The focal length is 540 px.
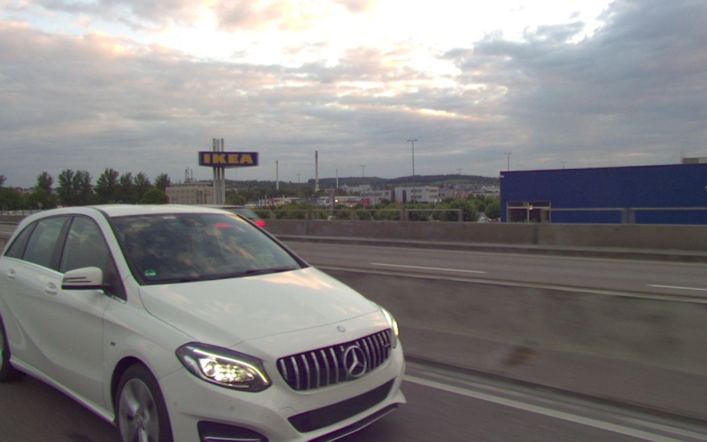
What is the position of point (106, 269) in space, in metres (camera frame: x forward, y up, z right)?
(5.47, -0.47, -2.50)

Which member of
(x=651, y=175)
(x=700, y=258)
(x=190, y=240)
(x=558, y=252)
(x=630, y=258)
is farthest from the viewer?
(x=651, y=175)

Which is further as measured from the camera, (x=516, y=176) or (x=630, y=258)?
(x=516, y=176)

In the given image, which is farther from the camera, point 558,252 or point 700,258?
point 558,252

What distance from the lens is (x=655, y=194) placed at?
4590 cm

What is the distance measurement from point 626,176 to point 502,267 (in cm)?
4139

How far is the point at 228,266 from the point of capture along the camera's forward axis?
509 centimetres

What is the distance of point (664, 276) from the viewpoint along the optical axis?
9.78m

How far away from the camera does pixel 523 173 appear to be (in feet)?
172

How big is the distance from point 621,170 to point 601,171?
5.39 ft

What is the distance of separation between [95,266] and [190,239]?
3.58 feet

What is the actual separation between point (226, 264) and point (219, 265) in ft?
0.21

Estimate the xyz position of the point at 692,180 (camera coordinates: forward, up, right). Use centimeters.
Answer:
(4433, 329, 2797)

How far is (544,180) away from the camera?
168 feet

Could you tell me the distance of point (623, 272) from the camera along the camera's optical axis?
10402 millimetres

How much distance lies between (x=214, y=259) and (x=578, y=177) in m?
49.7

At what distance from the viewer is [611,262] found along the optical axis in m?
12.3

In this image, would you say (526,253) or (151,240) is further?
(526,253)

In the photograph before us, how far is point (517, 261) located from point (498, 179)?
4253 centimetres

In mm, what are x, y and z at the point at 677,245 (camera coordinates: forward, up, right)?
(12663, -551, 7617)

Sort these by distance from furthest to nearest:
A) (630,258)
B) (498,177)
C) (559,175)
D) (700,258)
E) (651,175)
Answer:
(498,177) → (559,175) → (651,175) → (630,258) → (700,258)

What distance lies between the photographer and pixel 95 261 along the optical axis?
5.63 metres

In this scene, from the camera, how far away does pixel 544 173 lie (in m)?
51.2
